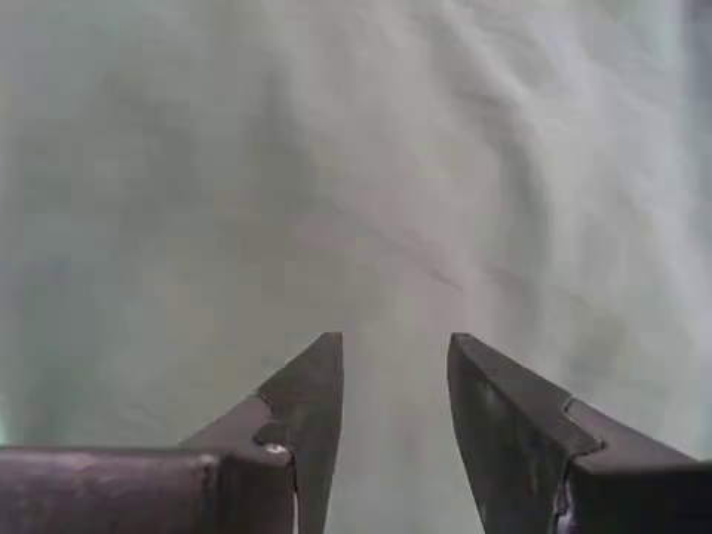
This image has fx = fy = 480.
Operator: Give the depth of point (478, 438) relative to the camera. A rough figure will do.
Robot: 3 in
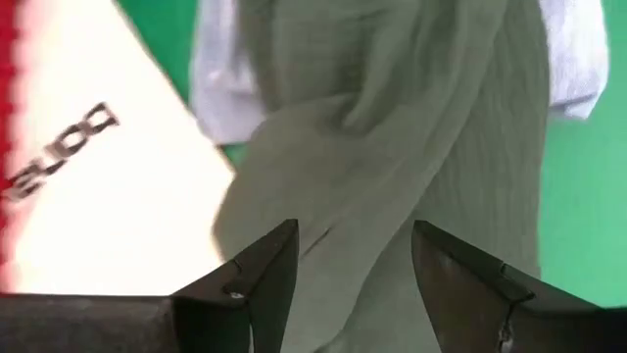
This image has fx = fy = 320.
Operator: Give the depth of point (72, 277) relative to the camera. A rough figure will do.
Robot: 10 in
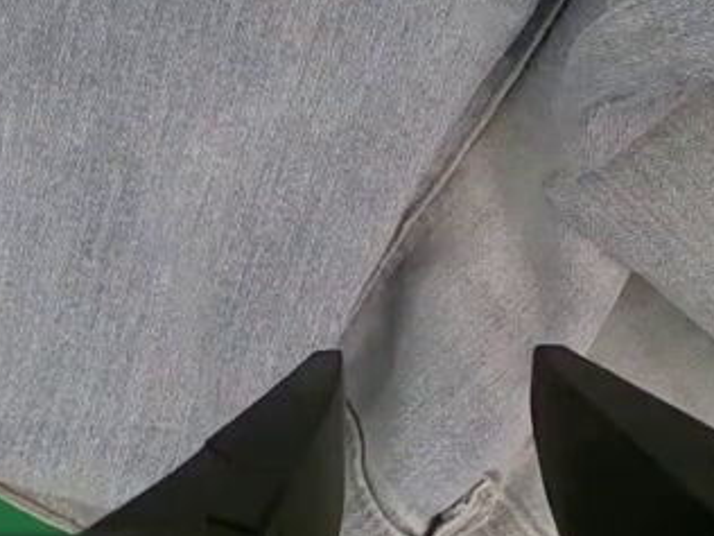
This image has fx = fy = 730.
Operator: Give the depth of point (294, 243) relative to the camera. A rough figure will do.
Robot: 8 in
